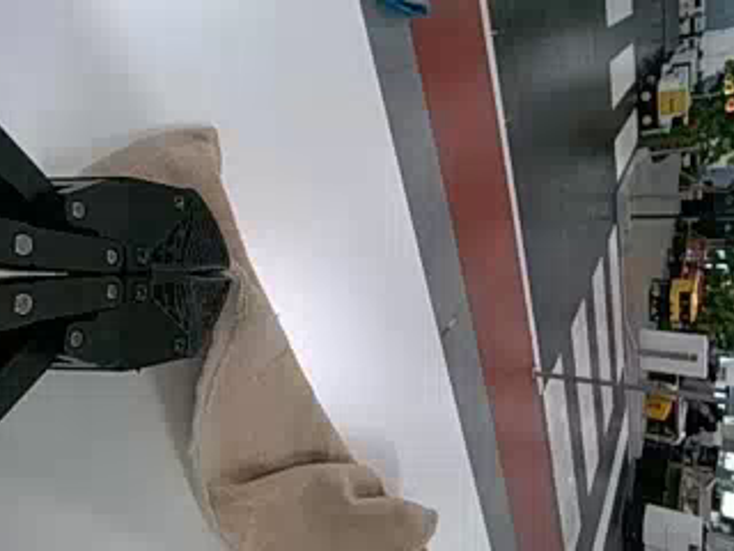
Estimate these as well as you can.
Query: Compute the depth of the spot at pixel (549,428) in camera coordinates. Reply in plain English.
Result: That's 4.02 m.
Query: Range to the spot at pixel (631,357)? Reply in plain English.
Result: 7.06 m from the camera.
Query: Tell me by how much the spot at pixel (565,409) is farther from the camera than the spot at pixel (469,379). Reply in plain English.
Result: Depth difference is 1.67 m.
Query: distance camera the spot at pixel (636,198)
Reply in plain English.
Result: The depth is 6.71 m.
